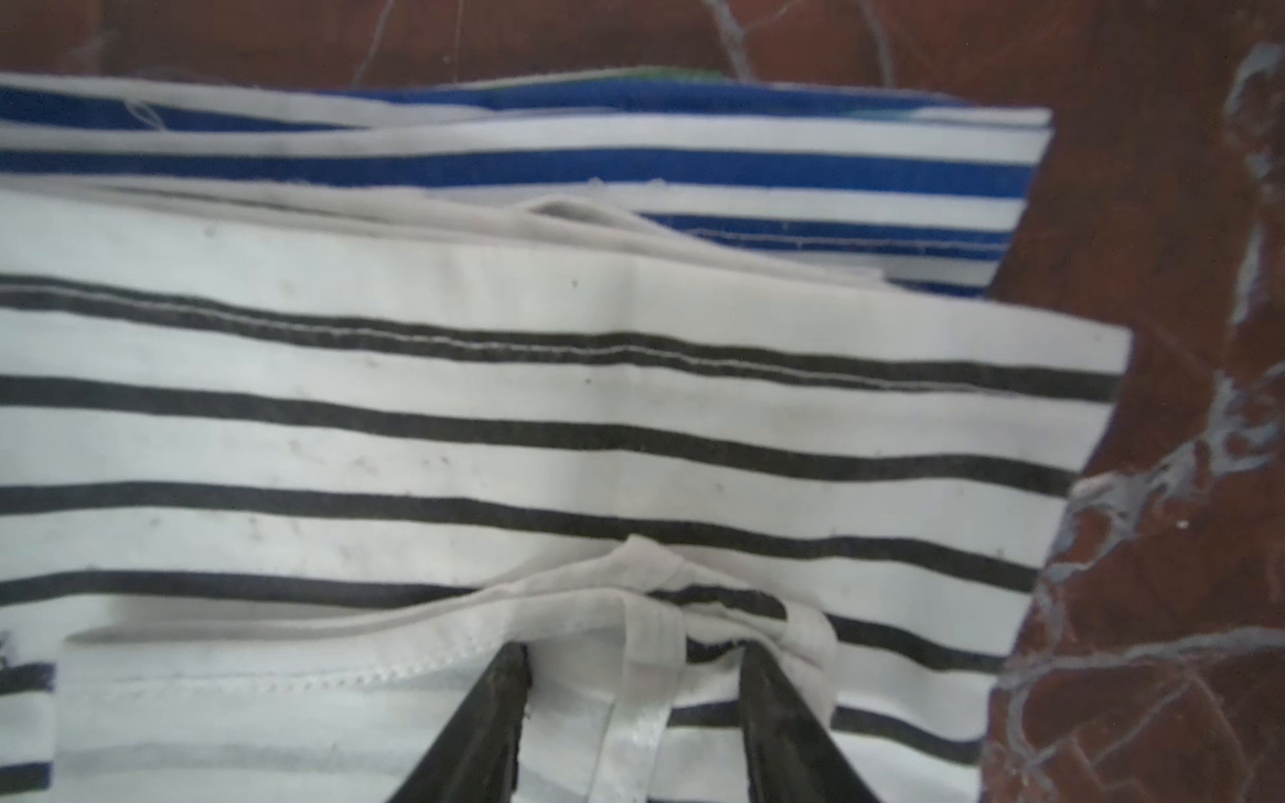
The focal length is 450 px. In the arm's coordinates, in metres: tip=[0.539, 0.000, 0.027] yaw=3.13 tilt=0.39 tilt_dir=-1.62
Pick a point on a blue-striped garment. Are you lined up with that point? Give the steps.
Blue-striped garment: pixel (625, 168)
Going straight down, the gripper lands at: (630, 661)
Error right in the picture ~ -0.002 m
Error up in the picture ~ 0.089 m
Picture right, in the arm's axes = (cos(yaw), sin(yaw)) = (cos(3.13), sin(3.13)) = (-1.000, 0.012)
Picture up, in the arm's axes = (-sin(yaw), cos(yaw)) = (-0.012, -1.000)
Move = error right * picture right + error up * picture up = -0.002 * (-1.000, 0.012) + 0.089 * (-0.012, -1.000) = (0.001, -0.089) m
New position = tip + move = (0.539, 0.000) + (0.001, -0.089) = (0.540, -0.089) m
Distance to move = sqrt(0.001**2 + (-0.089)**2) = 0.089 m
Lined up (within 0.02 m)? 0.089 >= 0.02, so no
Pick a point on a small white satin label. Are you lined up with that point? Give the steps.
Small white satin label: pixel (630, 759)
Going straight down, the gripper lands at: (630, 661)
Error right in the picture ~ -0.001 m
Error up in the picture ~ -0.012 m
Picture right, in the arm's axes = (cos(yaw), sin(yaw)) = (cos(3.13), sin(3.13)) = (-1.000, 0.012)
Picture up, in the arm's axes = (-sin(yaw), cos(yaw)) = (-0.012, -1.000)
Move = error right * picture right + error up * picture up = -0.001 * (-1.000, 0.012) + (-0.012) * (-0.012, -1.000) = (0.001, 0.012) m
New position = tip + move = (0.539, 0.000) + (0.001, 0.012) = (0.540, 0.012) m
Distance to move = sqrt(0.001**2 + 0.012**2) = 0.012 m
Lined up (within 0.02 m)? 0.012 < 0.02, so yes
